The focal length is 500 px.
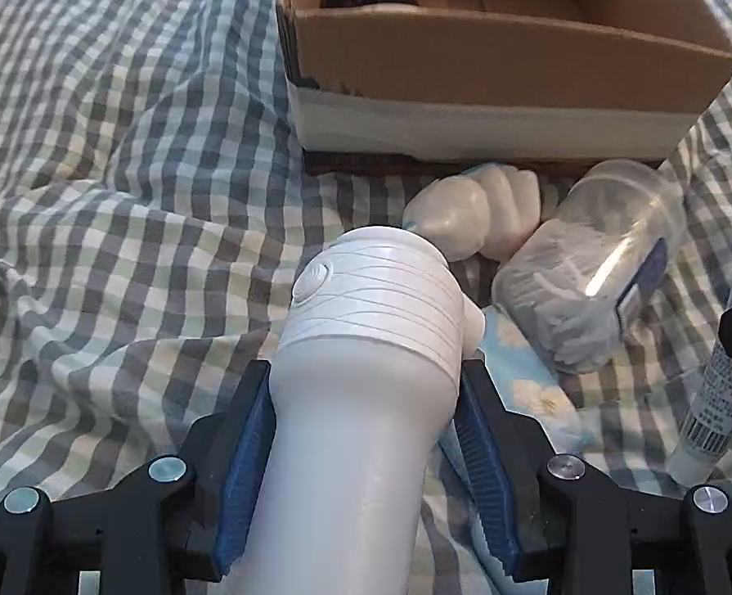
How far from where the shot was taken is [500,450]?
85 mm

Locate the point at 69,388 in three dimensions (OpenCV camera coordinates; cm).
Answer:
(-10.1, 3.3, 14.9)

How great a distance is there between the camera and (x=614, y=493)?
2.80 inches

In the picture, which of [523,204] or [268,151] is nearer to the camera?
[523,204]

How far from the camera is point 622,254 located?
190mm

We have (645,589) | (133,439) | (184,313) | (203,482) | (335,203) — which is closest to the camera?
(203,482)

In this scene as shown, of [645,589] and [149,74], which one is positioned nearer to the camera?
[645,589]

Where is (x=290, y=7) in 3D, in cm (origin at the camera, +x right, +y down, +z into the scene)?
(-2.8, -10.7, 16.3)

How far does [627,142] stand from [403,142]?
117 mm

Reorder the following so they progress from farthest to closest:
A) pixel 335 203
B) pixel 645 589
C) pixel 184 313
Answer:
pixel 335 203 > pixel 184 313 > pixel 645 589

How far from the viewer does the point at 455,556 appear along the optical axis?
5.64 inches

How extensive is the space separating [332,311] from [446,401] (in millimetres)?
29

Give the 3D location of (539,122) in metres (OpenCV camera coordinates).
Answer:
(0.079, -0.078, 0.209)

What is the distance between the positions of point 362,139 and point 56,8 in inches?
10.64

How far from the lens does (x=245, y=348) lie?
0.183 metres

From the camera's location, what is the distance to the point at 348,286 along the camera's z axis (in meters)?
0.105

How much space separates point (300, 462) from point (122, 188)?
0.663ft

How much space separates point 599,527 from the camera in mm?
65

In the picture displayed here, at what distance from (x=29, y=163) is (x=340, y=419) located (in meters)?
0.247

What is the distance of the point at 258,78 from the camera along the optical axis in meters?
0.265

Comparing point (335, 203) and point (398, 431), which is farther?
point (335, 203)

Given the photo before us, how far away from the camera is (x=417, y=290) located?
0.351ft

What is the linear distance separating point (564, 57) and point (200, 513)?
19.5cm
